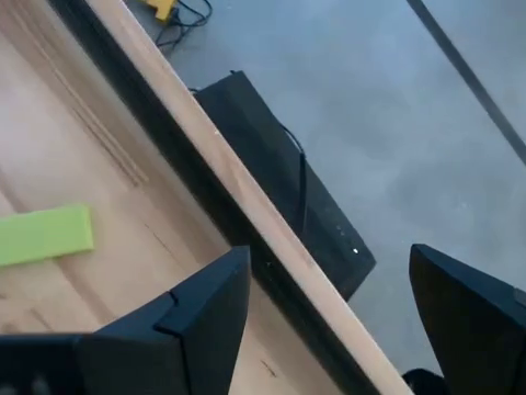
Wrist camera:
need to line the fingers up with the yellow-green block, which way, left or right?
For the yellow-green block, it's left.

how far is the yellow-green block in front of gripper along the direction its pointing
Answer in meters.
Approximately 0.096m.

